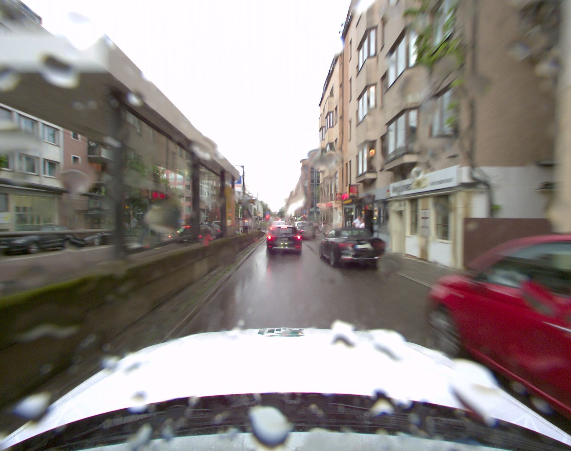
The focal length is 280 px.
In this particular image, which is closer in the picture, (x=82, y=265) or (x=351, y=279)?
(x=82, y=265)

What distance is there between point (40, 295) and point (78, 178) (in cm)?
3280

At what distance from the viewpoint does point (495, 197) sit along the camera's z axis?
884cm

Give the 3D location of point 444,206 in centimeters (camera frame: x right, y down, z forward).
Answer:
(556, -67, 999)

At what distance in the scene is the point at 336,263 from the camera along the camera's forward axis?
991 centimetres

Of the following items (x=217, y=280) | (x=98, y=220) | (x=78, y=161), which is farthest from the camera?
(x=78, y=161)

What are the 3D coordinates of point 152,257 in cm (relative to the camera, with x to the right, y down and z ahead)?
(-215, 52, 447)

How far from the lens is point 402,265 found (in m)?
9.90

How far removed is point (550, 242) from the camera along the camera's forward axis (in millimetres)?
2236

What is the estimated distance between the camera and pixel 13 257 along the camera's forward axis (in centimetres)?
431

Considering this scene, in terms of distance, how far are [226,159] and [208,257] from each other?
4.08 m

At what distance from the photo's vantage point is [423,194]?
1072 cm

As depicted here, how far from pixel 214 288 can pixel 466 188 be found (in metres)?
7.90

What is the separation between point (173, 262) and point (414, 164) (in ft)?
33.8

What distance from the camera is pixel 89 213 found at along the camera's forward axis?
29537 mm

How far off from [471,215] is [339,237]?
4083mm

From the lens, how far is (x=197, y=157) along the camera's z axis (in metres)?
7.17

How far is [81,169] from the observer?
2859 cm

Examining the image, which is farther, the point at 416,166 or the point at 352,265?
the point at 416,166

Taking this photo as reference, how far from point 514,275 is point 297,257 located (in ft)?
33.8

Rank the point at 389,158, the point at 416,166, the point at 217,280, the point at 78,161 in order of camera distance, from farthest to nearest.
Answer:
1. the point at 78,161
2. the point at 389,158
3. the point at 416,166
4. the point at 217,280

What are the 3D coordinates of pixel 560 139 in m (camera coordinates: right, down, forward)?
(5.42, -1.68, 5.70)

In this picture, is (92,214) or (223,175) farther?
(92,214)
